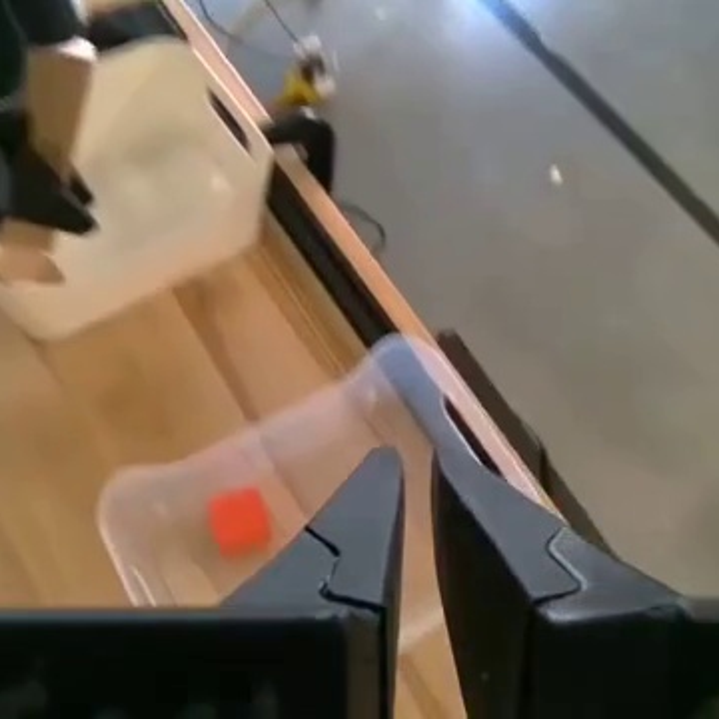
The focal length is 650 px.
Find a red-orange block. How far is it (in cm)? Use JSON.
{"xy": [238, 510], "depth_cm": 39.3}
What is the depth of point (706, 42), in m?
2.113
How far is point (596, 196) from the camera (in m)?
1.765
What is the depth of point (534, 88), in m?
1.924
